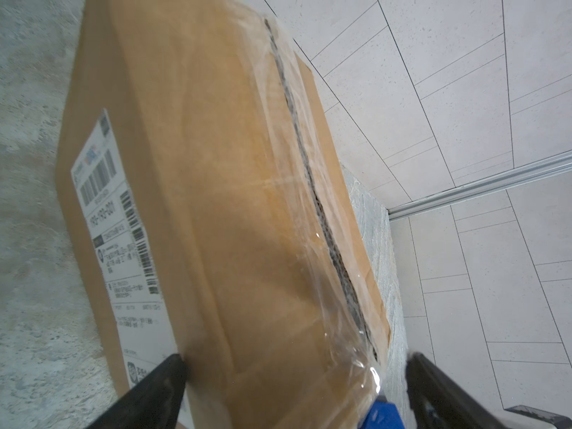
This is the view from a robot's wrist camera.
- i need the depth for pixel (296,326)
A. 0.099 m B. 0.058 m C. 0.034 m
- A. 0.099 m
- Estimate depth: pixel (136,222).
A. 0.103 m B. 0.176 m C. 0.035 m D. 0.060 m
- A. 0.103 m
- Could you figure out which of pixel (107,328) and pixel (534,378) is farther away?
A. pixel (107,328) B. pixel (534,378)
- B. pixel (534,378)
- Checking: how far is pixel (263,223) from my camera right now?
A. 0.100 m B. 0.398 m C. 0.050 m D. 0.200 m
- A. 0.100 m
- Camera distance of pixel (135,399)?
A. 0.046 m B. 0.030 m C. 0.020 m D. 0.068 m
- D. 0.068 m
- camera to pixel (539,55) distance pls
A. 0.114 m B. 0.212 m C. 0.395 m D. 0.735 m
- C. 0.395 m
